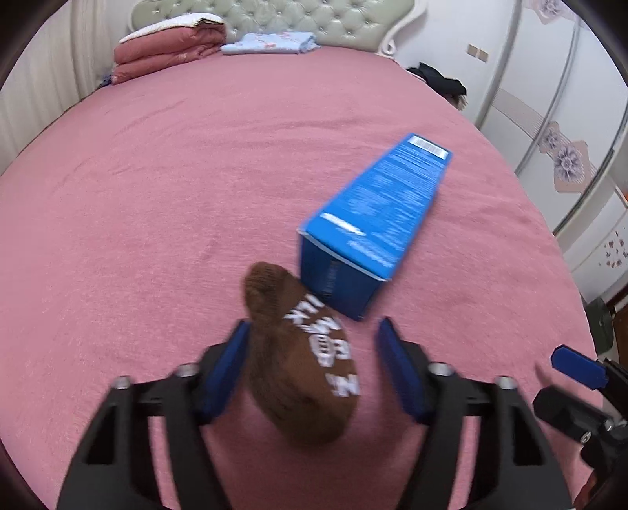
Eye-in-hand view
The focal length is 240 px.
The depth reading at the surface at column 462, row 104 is one hundred eleven centimetres.
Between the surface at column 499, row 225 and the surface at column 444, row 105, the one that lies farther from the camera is the surface at column 444, row 105.
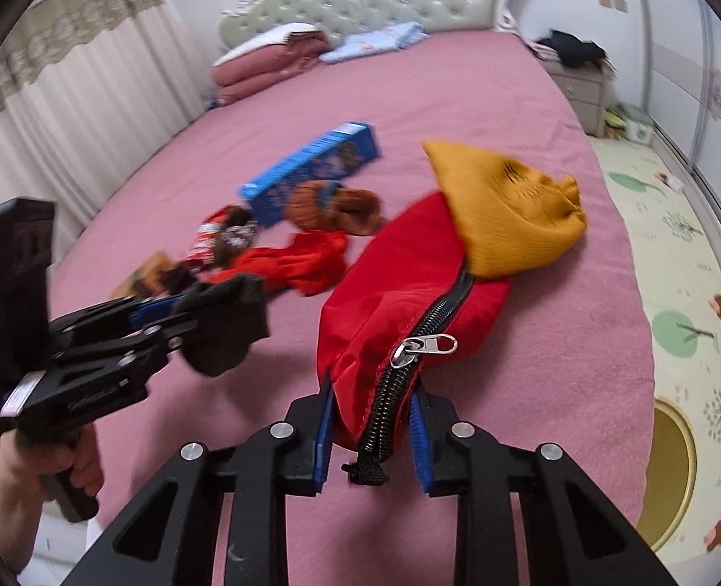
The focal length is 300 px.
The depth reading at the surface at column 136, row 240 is fifty-one centimetres.
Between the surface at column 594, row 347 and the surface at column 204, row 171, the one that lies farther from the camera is the surface at column 204, row 171.
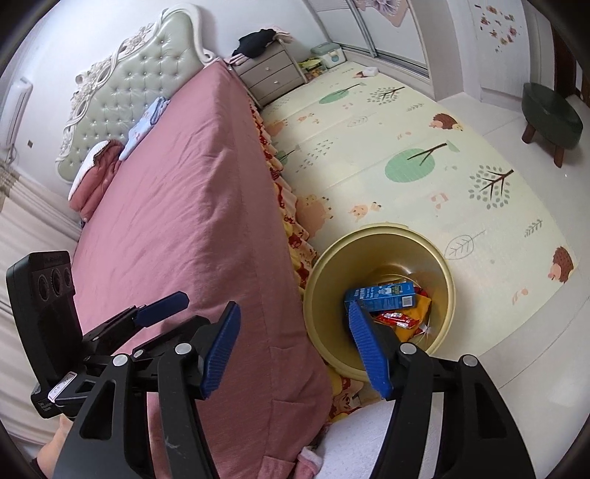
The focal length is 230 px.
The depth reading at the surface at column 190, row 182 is thirty-six centimetres.
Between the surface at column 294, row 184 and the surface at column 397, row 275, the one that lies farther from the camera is the surface at column 294, row 184.
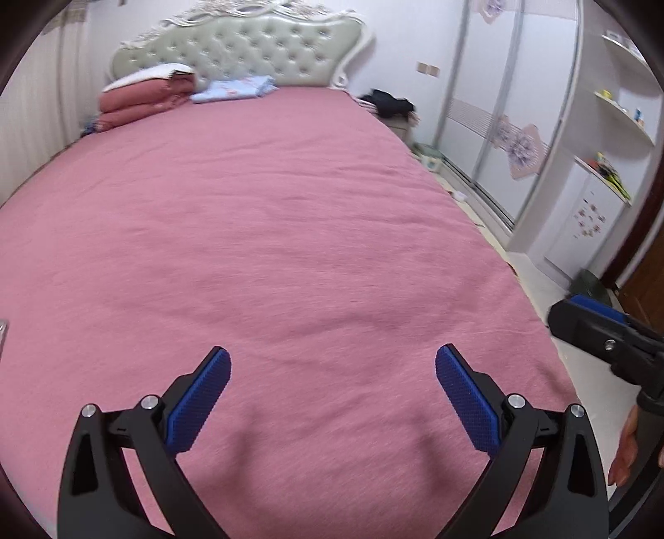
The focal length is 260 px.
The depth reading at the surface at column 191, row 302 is twenty centimetres.
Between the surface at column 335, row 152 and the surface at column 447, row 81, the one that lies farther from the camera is the surface at column 447, row 81.
